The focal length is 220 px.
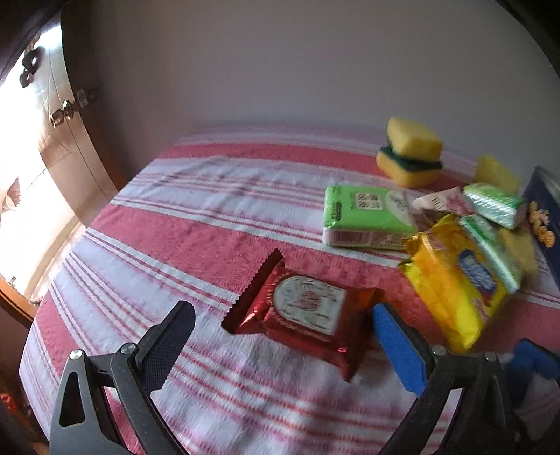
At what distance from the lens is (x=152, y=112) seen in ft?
1.233

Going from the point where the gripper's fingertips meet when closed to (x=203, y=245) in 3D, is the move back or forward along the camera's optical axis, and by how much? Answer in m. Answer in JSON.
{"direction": "forward", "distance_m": 0.031}

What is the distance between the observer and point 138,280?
0.144 meters

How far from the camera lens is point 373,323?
0.329 ft

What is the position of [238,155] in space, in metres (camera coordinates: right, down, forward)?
(-0.055, -0.108, 0.256)

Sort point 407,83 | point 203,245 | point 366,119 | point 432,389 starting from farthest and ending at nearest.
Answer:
point 366,119 > point 407,83 > point 203,245 > point 432,389

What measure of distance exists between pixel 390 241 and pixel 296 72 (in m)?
0.287

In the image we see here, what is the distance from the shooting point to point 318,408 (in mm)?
82

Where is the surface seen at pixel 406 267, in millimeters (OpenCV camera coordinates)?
(78, 17, 118)

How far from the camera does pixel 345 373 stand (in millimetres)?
85

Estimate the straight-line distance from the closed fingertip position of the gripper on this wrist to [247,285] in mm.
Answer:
23

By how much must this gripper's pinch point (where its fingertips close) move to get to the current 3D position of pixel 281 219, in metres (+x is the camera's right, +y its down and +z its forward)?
(0.000, -0.051, 0.040)

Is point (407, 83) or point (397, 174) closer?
point (397, 174)

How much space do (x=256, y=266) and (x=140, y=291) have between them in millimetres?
95

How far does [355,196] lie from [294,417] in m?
0.141

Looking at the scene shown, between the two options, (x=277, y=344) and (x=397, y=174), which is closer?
(x=277, y=344)

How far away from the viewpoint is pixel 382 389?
0.272 feet

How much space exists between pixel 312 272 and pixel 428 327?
0.084 metres

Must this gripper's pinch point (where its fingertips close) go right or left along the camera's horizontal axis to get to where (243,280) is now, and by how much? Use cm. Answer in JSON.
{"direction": "left", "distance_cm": 2.4}

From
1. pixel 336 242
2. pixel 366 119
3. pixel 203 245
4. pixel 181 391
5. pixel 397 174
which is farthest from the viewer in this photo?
pixel 366 119

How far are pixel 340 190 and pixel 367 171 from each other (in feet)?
0.270

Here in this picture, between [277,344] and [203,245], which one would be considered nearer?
[277,344]

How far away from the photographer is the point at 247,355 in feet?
0.345

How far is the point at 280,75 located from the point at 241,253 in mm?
289

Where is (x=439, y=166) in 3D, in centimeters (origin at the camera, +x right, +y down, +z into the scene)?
(16.2, -7.6, 16.8)

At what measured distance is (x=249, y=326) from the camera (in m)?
0.099

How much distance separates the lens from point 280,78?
0.269 metres
